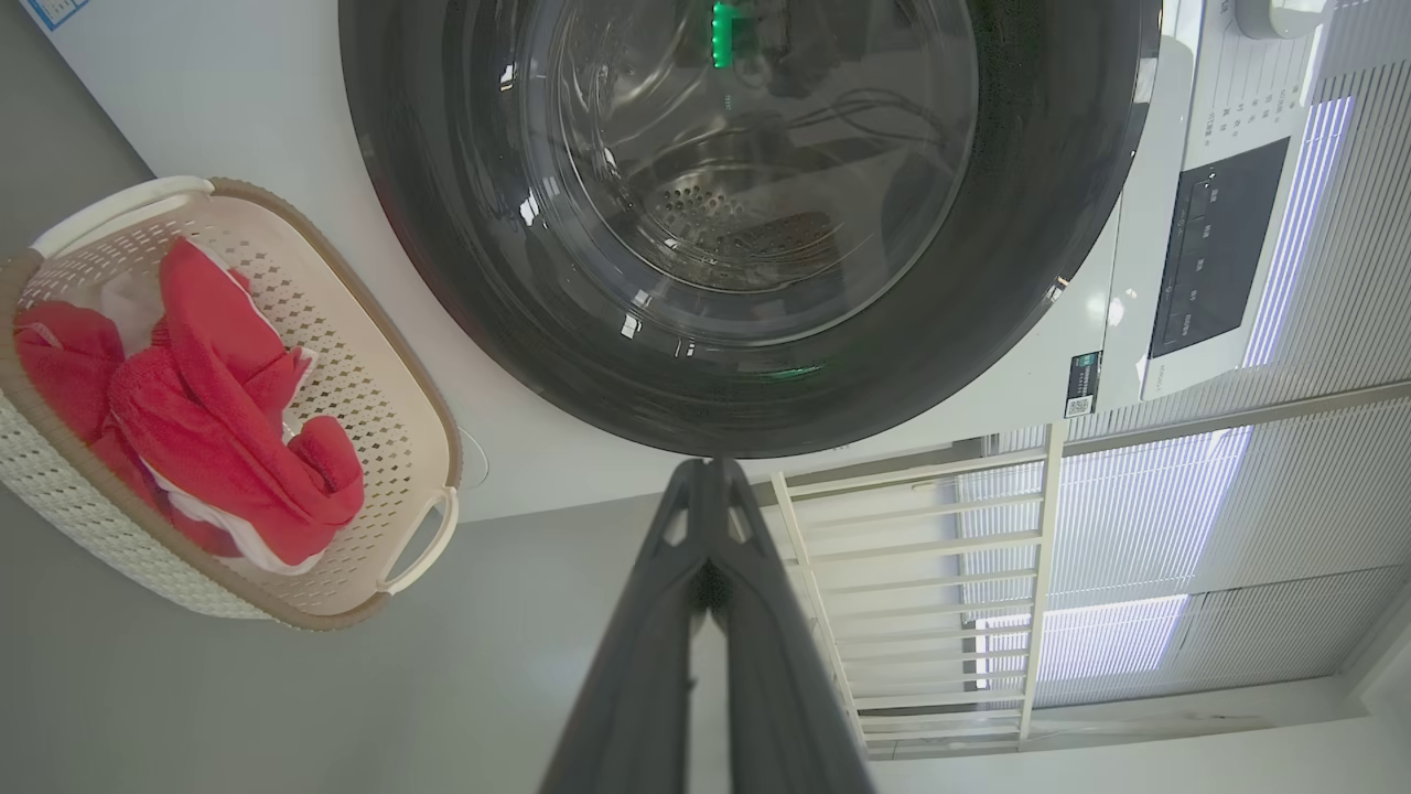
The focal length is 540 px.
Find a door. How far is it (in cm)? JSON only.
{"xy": [1024, 276], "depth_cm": 36.6}
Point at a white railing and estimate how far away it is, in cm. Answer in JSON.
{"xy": [925, 575], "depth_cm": 214.2}
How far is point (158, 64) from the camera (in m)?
0.35
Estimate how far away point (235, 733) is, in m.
0.40
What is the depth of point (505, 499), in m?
0.60
